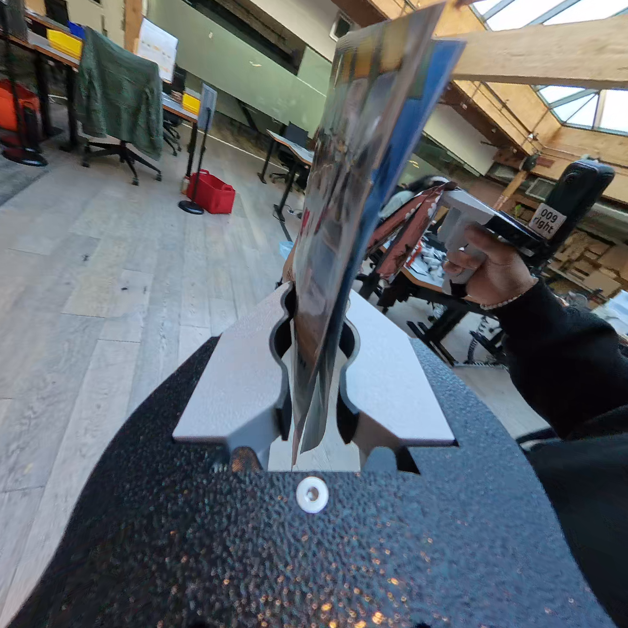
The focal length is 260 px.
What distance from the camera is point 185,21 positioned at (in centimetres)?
487.9

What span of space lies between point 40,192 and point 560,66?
5680 millimetres

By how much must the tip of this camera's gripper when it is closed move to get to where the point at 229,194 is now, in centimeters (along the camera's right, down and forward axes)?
(-91.3, -127.3, 269.3)

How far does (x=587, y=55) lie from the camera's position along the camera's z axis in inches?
121.20

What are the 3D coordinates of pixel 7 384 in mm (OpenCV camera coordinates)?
(-1087, 250, 934)

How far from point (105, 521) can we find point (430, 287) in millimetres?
1653

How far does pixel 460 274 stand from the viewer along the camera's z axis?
36.6cm

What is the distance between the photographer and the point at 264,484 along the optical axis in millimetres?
51

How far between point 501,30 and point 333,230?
254.47 inches

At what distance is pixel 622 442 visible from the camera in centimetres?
22.3

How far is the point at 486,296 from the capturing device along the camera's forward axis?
0.360 m

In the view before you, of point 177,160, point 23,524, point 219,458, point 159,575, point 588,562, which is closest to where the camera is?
point 159,575

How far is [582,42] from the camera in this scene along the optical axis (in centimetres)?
313.7

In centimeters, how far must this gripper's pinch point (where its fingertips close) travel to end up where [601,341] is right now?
39.0

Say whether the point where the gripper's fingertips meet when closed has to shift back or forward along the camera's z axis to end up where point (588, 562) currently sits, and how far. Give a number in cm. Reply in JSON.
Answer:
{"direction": "forward", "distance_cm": 1.9}

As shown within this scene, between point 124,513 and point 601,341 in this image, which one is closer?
point 124,513

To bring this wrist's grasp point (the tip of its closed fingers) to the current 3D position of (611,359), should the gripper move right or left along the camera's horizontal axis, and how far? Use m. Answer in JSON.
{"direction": "right", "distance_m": 0.355}

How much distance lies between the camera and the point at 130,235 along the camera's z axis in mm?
1903

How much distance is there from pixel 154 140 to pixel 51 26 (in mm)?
1912

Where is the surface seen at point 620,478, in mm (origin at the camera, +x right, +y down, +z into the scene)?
(228, 122, 195)

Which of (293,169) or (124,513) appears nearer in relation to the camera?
(124,513)

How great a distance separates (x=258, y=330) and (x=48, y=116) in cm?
393.7

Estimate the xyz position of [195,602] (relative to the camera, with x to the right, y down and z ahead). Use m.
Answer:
(-0.017, 0.042, 0.038)

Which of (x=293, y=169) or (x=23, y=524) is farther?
(x=293, y=169)

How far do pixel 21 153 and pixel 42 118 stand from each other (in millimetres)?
768

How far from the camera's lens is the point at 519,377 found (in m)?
0.379

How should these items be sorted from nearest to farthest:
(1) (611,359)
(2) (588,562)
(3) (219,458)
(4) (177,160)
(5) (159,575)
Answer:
1. (5) (159,575)
2. (3) (219,458)
3. (2) (588,562)
4. (1) (611,359)
5. (4) (177,160)
